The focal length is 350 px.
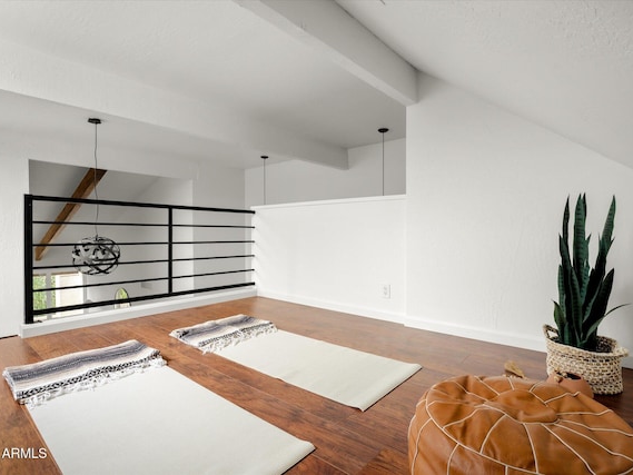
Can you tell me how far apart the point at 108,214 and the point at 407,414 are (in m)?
7.25

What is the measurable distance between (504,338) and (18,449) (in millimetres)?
2534

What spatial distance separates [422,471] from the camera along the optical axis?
846 mm

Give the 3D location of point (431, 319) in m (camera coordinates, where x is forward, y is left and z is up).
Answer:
(2.67, -0.88, -0.63)

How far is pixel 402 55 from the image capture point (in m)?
2.41

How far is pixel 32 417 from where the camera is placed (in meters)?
1.45

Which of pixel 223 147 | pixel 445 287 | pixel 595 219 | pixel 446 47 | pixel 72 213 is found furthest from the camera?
pixel 72 213

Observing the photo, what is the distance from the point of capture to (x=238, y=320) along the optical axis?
9.43ft

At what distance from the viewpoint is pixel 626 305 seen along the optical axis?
1.90 metres

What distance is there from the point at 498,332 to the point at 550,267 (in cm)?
54

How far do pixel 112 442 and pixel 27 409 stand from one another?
550 mm

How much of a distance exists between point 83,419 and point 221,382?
58 cm

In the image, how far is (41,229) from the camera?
257 inches

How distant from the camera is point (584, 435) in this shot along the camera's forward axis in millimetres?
778

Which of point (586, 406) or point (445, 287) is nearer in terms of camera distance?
point (586, 406)

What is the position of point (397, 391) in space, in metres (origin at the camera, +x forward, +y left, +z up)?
(1.67, -0.39, -0.74)

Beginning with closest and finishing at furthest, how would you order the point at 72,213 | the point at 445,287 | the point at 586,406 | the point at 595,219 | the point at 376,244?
the point at 586,406 < the point at 595,219 < the point at 445,287 < the point at 376,244 < the point at 72,213

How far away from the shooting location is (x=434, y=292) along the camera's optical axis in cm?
265

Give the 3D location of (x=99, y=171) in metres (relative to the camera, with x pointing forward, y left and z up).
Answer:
(5.16, 3.17, 0.96)

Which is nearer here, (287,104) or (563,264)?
(563,264)

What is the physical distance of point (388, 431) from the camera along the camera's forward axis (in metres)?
1.33

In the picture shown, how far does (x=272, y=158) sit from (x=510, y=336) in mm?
4343

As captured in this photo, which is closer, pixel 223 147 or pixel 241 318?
pixel 241 318
